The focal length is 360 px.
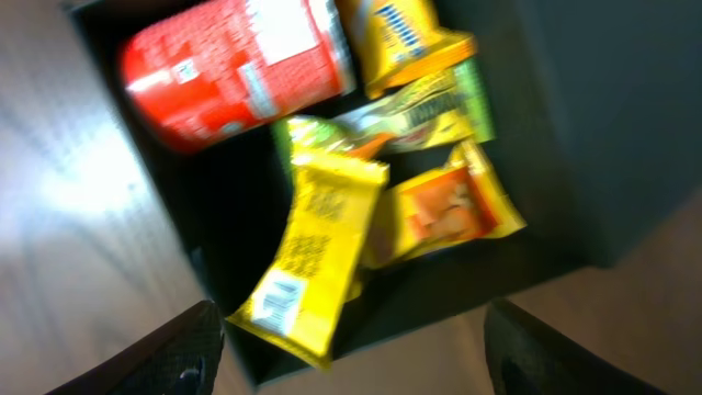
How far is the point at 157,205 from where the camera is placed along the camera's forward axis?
0.801 ft

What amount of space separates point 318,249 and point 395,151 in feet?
0.264

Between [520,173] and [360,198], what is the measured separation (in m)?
0.092

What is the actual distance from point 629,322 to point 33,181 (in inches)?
17.20

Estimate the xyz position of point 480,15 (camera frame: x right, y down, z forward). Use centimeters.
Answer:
(6.7, -9.0, 17.7)

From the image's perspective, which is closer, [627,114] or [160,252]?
[627,114]

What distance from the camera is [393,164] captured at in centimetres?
23.4

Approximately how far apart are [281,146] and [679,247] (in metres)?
0.290

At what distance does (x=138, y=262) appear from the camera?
0.824 feet

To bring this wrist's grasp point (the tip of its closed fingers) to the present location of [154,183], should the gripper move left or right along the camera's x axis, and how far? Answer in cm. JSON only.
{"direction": "left", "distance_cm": 8.8}

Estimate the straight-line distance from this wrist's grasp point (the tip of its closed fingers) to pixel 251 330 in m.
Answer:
0.094

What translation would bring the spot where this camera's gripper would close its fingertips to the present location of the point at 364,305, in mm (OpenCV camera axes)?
(10, 30, 116)

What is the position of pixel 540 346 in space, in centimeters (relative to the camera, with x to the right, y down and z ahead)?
(3.7, 2.9, 6.7)

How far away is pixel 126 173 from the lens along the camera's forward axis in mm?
241

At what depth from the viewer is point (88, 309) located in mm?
256

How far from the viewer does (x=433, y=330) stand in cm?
26.2

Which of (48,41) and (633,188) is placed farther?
(48,41)

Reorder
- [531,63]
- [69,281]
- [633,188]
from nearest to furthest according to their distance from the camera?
[531,63] < [633,188] < [69,281]

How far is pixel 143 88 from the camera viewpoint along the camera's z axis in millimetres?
163

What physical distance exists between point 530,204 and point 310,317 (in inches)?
5.37

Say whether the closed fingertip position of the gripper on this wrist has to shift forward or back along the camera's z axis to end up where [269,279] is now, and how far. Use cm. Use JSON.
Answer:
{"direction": "forward", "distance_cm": 7.7}

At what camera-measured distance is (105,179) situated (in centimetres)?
24.1

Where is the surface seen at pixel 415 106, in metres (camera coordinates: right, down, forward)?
(0.038, -0.050, 0.200)

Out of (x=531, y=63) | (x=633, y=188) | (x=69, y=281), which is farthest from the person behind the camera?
(x=69, y=281)

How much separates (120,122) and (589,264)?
235mm

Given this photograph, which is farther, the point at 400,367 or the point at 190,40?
the point at 400,367

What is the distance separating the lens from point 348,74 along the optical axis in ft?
0.581
